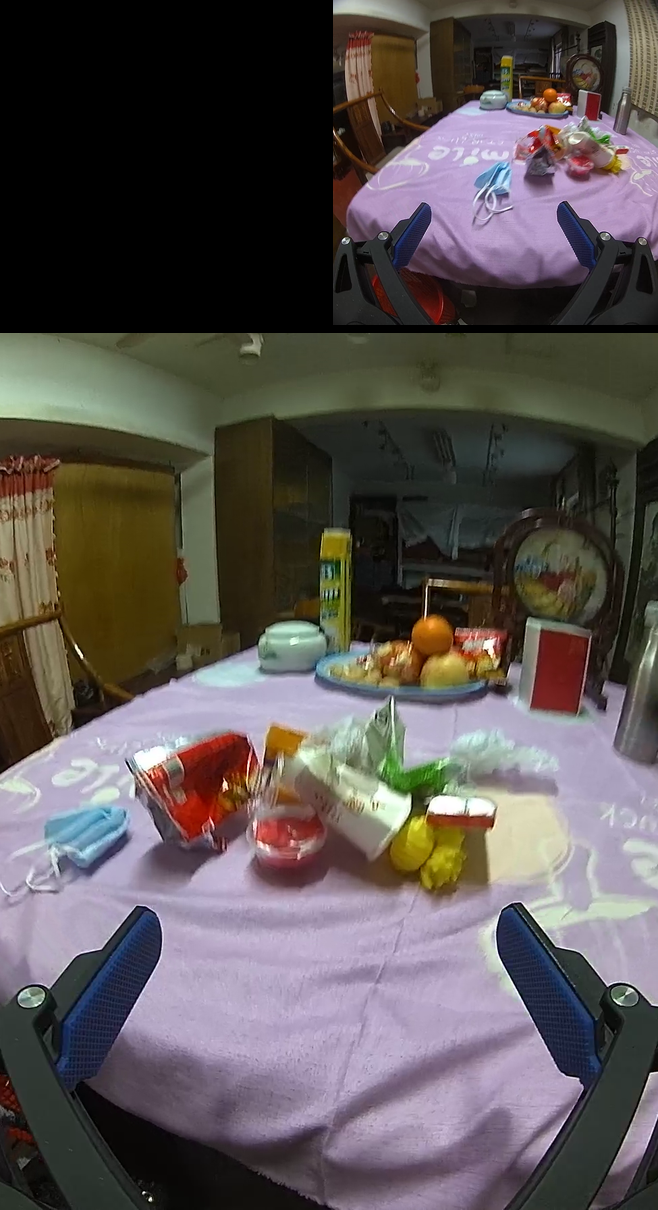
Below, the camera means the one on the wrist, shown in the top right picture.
Question: In this picture, how far from the camera is the fruit plate at pixel (537, 112)?
Answer: Depth: 24.2 in.

Question: How much distance separates the camera from the steel bottle at pixel (622, 118)?
Answer: 19.2 in from the camera.

Question: At what distance from the camera does the tipped paper cup at pixel (591, 147) appear?
Answer: It's 10.1 in away.

Question: I'm trying to figure out if point (434, 95) or the crumpled red snack bag at pixel (534, 152) is closer to the camera. Which?
Answer: It looks like the crumpled red snack bag at pixel (534, 152) is nearer.

Question: how far away is the red-filled plastic cup at pixel (580, 165) from the camera in this shot
Answer: Somewhere near 10.1 in.

Question: Based on this photo, what's the distance between the tipped paper cup at pixel (591, 147) and the steel bottle at pixel (622, 118)?
Answer: It's about 18.5 in.

Question: Figure out whether point (494, 183) or point (498, 46) is nearer the camera.
Answer: The closer one is point (494, 183).

Question: Depth to point (576, 196), please.
Answer: Looks like 8.8 in.

